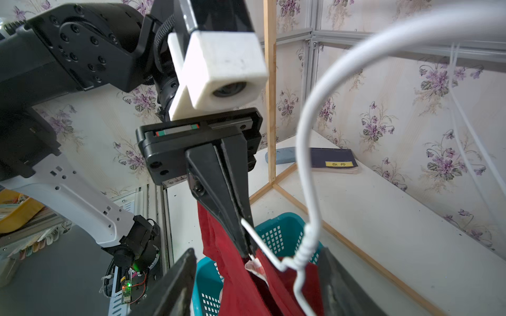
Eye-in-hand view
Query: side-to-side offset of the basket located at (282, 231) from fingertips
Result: Right: 6.4cm.
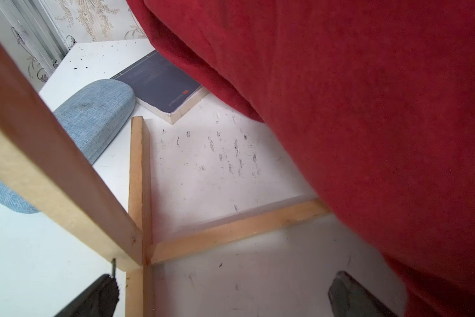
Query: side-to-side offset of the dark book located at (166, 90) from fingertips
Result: Left: 7.1cm.
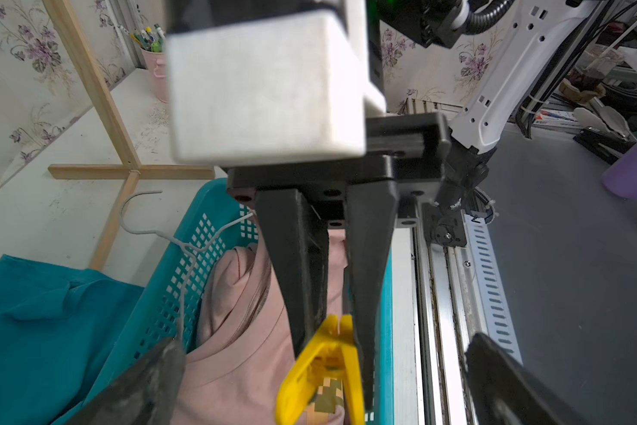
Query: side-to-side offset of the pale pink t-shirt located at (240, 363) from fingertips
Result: Left: 8.8cm.
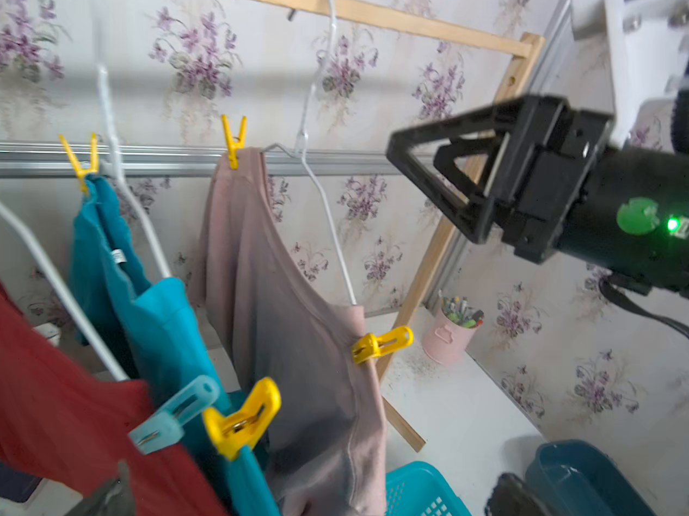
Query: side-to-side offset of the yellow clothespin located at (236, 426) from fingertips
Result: Left: 3.0cm.
